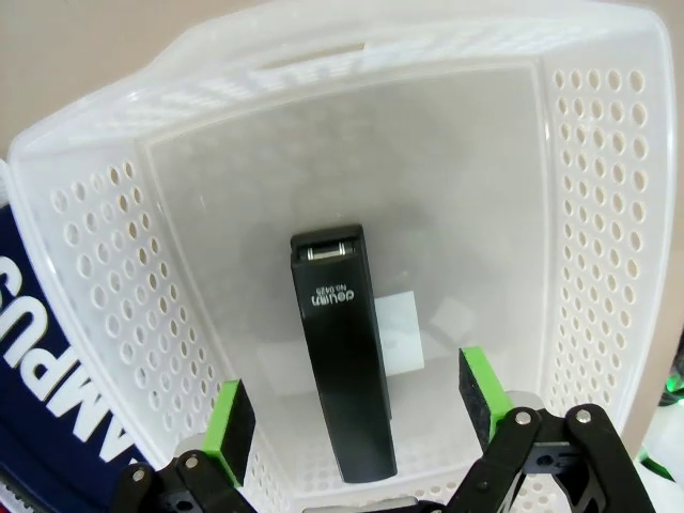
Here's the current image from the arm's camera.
**quick check: pixel column 98, row 74 or the white sticker at pixel column 400, row 330 closer to cam?**
Pixel column 98, row 74.

**How far is pixel column 445, row 278 from where the picture was taken? Roughly is fine. Don't use digits.**
Nineteen centimetres.

**Is pixel column 106, row 239 less than 6.7 centimetres from the camera?**
No.

**Can you tell how far pixel column 20, row 305 is from the camera? Roughly is fine. Don't use digits.**
Fifteen centimetres.

